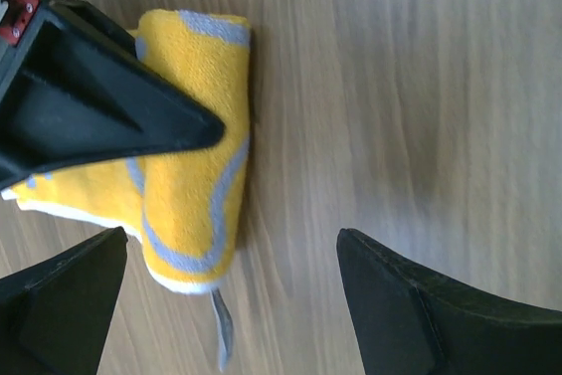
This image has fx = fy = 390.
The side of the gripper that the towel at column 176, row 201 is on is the left.
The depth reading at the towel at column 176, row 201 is 0.18 m.
